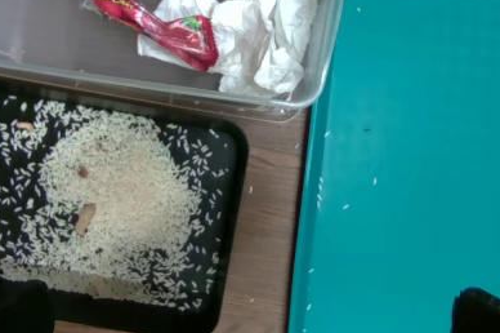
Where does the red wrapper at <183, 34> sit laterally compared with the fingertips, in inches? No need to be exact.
2 in left
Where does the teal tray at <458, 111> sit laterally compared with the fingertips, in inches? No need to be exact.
7 in right
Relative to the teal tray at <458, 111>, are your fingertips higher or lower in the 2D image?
lower
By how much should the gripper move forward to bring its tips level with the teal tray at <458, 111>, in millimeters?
293 mm
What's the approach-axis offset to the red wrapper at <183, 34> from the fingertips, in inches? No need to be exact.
11 in
